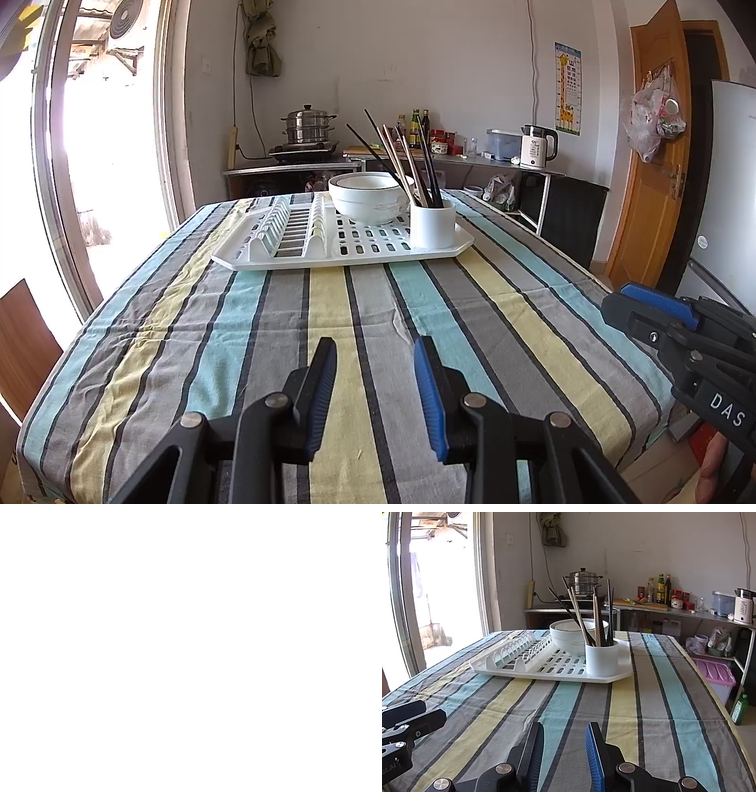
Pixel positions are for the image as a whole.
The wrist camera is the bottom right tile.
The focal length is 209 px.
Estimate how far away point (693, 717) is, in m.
0.284
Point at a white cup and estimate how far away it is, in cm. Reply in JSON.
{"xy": [601, 660], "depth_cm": 39.3}
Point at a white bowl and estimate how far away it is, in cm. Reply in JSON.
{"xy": [566, 636], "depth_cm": 48.3}
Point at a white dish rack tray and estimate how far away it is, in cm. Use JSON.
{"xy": [510, 672], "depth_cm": 44.7}
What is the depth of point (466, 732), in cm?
28.3
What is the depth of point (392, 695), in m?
0.390
